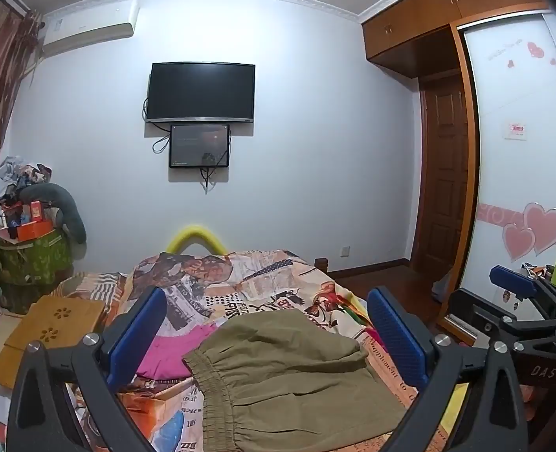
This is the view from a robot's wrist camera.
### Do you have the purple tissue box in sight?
No

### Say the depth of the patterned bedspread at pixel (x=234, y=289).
85 centimeters

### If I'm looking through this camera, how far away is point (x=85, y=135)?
121 centimeters

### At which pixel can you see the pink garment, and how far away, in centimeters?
(x=171, y=351), 53 centimeters

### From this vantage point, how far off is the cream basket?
No cream basket visible

